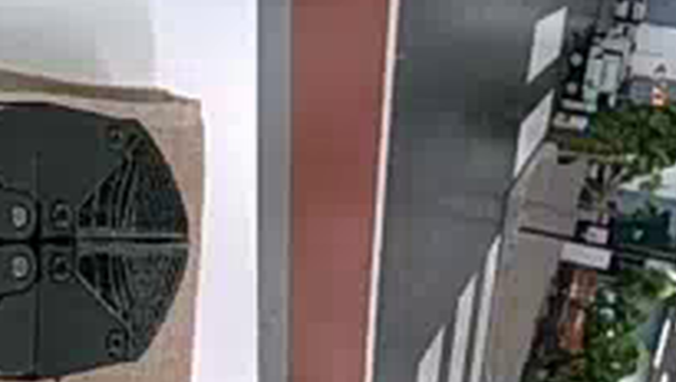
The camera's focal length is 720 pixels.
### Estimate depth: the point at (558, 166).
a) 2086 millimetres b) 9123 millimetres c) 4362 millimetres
b) 9123 millimetres

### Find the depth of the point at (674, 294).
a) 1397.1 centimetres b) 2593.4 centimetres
a) 1397.1 centimetres

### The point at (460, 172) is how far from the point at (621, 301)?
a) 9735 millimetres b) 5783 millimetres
a) 9735 millimetres

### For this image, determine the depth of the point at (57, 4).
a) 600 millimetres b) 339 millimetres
b) 339 millimetres

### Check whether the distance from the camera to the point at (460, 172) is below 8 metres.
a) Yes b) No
a) Yes

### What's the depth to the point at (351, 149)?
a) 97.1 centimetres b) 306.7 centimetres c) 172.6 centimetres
b) 306.7 centimetres

